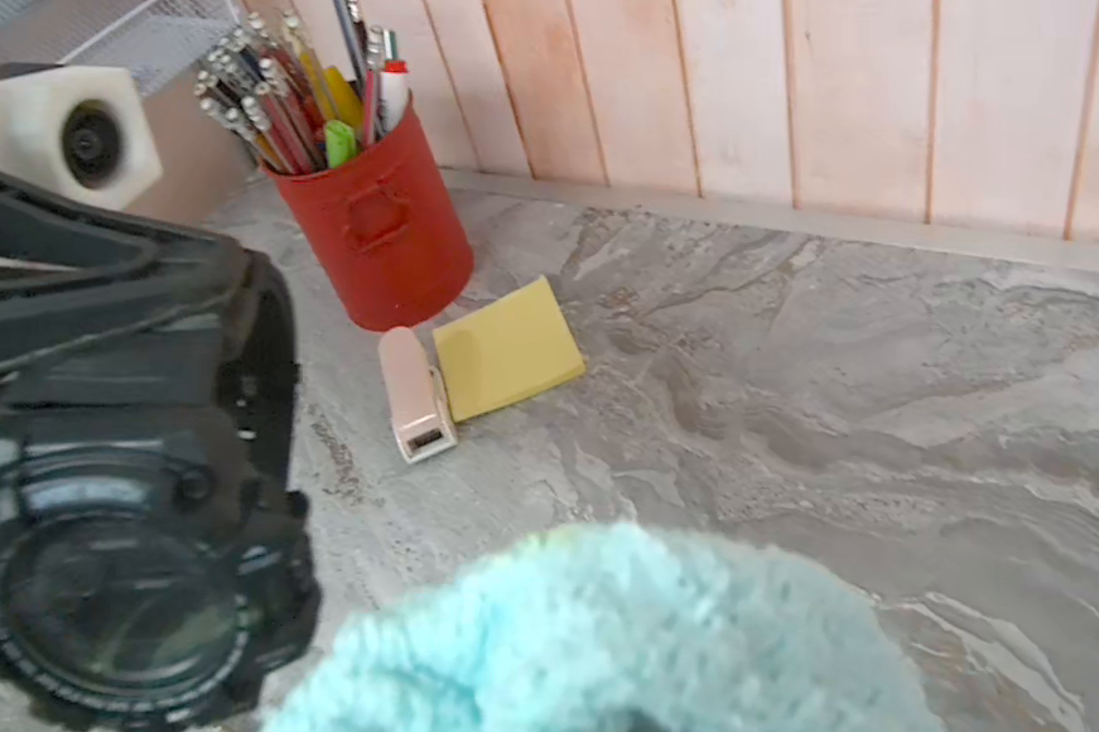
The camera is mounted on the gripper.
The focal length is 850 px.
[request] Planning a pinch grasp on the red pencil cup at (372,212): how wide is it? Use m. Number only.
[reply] 0.085
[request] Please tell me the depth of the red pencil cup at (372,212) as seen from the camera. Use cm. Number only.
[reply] 49.0
